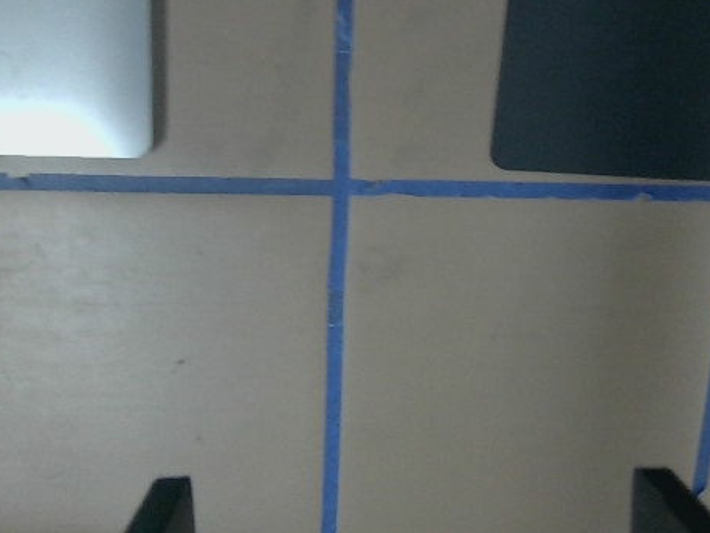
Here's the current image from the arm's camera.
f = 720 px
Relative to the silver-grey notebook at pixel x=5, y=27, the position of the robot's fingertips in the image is lower.
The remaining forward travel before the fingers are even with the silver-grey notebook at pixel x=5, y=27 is 244 millimeters.
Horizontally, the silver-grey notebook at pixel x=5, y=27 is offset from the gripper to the left.
